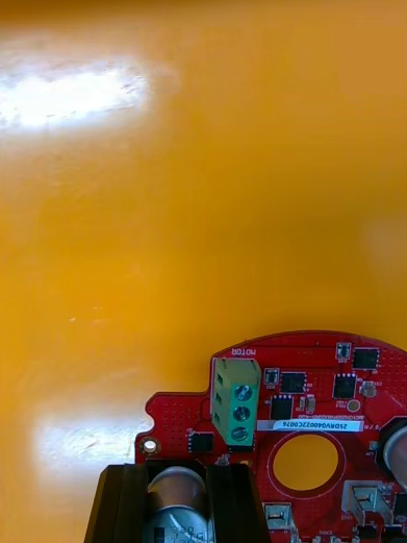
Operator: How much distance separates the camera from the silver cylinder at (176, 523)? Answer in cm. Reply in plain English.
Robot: 9.3 cm, roughly.
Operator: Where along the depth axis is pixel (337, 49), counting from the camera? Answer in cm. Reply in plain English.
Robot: 11.7 cm or so.
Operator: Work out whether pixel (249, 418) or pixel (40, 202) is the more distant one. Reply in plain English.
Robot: Pixel (40, 202), it's more distant.
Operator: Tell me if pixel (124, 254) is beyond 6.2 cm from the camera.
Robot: Yes.
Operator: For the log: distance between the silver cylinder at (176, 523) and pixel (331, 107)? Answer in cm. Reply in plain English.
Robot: I'd say 11.8 cm.
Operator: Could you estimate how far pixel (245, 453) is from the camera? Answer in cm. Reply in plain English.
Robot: Its depth is about 11.3 cm.
